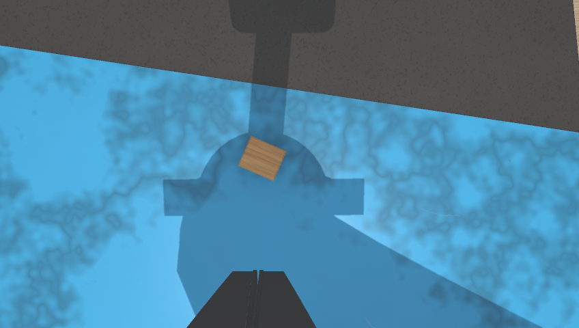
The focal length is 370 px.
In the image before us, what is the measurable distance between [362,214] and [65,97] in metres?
0.19

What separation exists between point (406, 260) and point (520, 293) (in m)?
0.07

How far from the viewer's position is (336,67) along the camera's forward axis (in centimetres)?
22.6

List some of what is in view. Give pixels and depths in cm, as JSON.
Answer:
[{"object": "block", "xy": [262, 158], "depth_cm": 21.1}]

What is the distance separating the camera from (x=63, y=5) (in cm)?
22.4

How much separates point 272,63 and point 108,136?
0.354 feet

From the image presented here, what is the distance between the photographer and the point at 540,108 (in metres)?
0.23

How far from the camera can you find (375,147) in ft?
0.73

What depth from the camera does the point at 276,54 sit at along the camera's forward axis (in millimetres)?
225

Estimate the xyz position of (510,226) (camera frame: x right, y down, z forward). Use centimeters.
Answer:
(13.4, 3.8, 22.4)

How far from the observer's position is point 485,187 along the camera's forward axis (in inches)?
8.83

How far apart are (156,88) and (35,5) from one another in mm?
90

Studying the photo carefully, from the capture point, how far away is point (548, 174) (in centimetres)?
22.5

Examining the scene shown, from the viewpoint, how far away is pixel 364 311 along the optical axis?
0.22 m

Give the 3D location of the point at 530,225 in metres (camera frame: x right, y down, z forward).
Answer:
(0.147, 0.037, 0.224)
